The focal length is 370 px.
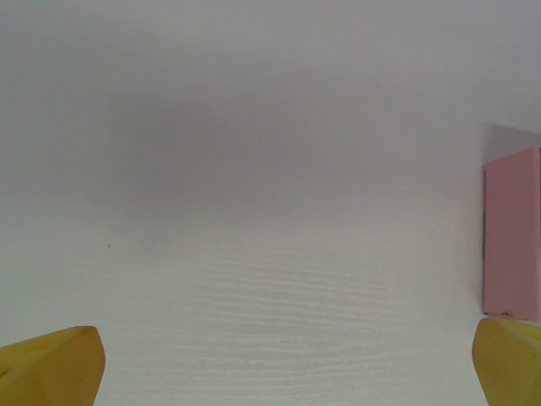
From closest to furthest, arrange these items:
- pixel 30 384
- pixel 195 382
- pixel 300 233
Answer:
1. pixel 30 384
2. pixel 195 382
3. pixel 300 233

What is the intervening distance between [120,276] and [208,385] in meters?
0.072

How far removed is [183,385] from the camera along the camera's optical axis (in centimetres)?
18.8

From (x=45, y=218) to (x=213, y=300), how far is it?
0.095 metres

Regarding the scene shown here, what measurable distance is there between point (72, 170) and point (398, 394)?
0.721 feet

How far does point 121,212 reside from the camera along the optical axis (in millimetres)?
195

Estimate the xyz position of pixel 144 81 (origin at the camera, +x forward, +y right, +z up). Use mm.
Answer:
(209, -71, 68)

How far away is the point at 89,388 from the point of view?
89mm

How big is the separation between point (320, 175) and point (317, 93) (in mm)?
52

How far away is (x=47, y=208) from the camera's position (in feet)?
0.614

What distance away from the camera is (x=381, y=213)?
0.231m

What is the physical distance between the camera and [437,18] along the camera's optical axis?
10.50 inches

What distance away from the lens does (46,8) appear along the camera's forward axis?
0.203 meters

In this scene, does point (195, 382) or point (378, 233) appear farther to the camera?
point (378, 233)

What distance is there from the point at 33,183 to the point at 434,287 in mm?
235

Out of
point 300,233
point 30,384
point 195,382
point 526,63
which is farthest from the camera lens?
point 526,63

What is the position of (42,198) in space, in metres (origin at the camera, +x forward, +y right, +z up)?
(0.187, -0.115, 0.002)

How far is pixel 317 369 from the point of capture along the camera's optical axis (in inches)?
8.09

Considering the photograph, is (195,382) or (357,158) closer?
(195,382)

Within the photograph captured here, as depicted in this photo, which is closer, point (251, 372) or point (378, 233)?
point (251, 372)

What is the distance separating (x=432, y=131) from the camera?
25.0 cm

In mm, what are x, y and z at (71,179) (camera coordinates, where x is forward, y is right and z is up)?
(192, -102, 12)

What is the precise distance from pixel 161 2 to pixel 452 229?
0.229 meters
